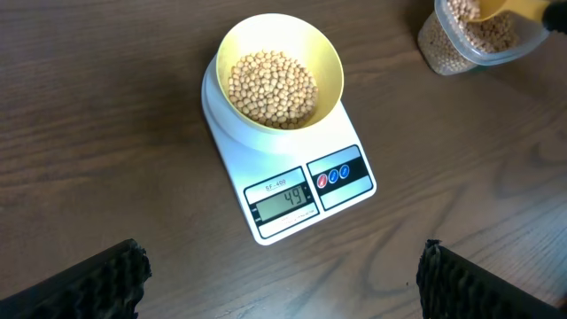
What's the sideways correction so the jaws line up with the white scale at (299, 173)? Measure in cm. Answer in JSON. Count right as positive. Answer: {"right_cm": 1.5}
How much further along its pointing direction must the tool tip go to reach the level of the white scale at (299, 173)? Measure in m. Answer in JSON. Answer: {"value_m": 0.199}
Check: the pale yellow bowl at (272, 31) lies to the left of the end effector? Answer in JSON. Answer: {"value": true}
